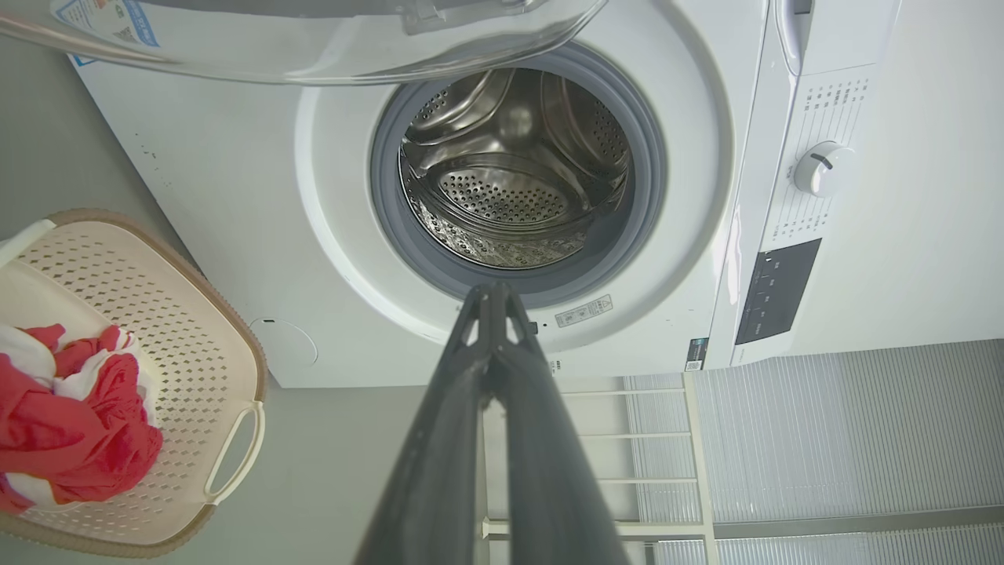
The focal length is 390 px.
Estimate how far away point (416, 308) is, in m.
0.567
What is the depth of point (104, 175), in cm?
44.1
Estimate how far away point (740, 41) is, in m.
0.352
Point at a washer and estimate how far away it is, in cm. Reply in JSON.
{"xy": [267, 159], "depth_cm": 43.8}
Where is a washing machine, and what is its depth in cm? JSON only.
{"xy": [591, 154], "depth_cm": 77.4}
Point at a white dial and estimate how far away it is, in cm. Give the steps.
Location: (827, 165)
Opposite edges: (816, 195), (838, 143)
Size in pixels = √((838 - 816)² + (195 - 143)²) = 56 px
Actual size ≈ 5.7 cm
Distance from the camera = focal length × actual size / size in pixels = 390 × 5.7 / 56 = 39.7 cm
